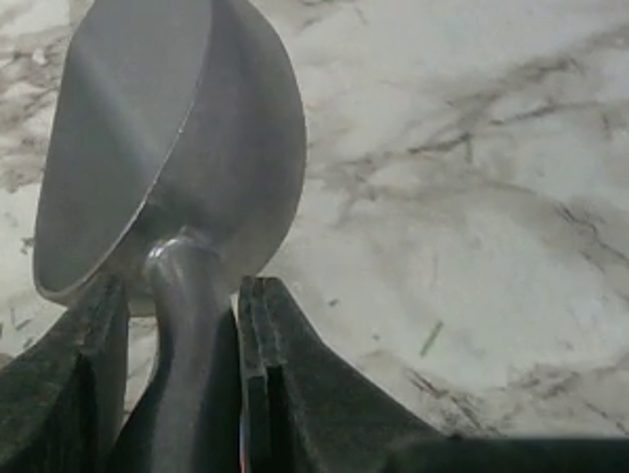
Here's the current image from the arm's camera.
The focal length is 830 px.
**Question:** Identify the one closer to the camera: pixel (484, 326) or pixel (253, 165).
**Answer:** pixel (253, 165)

**Question:** Tell me the distance from the viewpoint to pixel (116, 337). In cm, please.
**Answer:** 12.3 centimeters

**Question:** Measure how far pixel (253, 165) and pixel (579, 247) are from each other. In cm, please.
**Answer:** 26.0 centimeters

